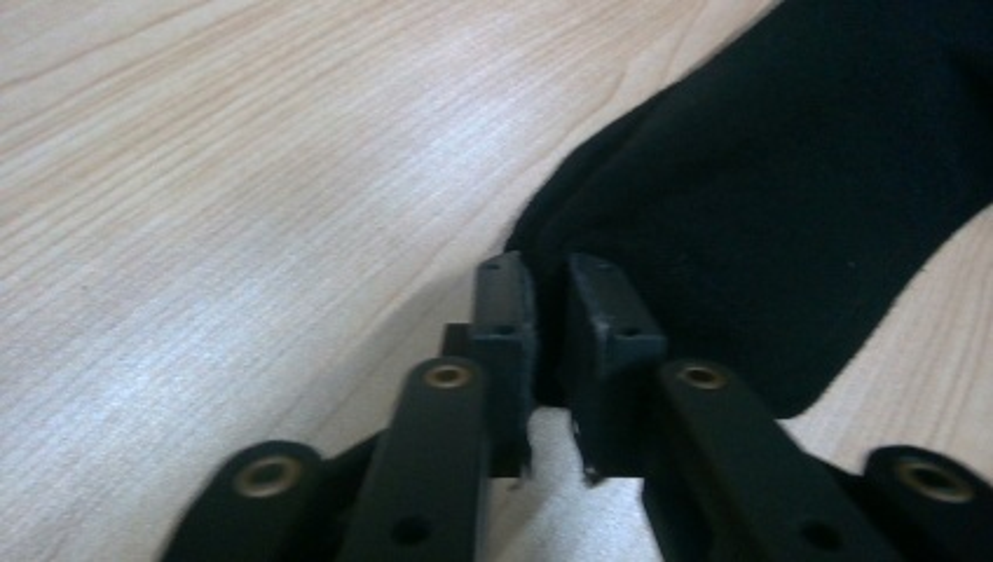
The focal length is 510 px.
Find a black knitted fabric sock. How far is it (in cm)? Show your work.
Location: (771, 193)
Edge pixels: (670, 88), (898, 289)
Size in pixels = √((898 - 670)² + (289 - 88)²) = 304 px
True size ≈ 7.6 cm
Depth = focal length · true size / size in pixels = 510 · 7.6 / 304 = 12.8 cm
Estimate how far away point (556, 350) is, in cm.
9.7
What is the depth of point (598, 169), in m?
0.116
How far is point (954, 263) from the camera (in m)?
0.141
